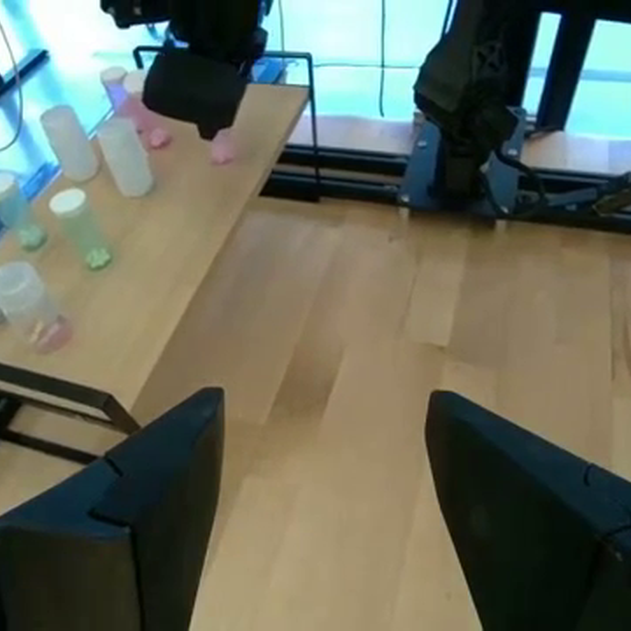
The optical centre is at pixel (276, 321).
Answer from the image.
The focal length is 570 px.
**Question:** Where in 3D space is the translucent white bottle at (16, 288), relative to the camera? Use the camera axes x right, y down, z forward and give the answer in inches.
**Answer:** [-6.6, -0.8, 14.4]

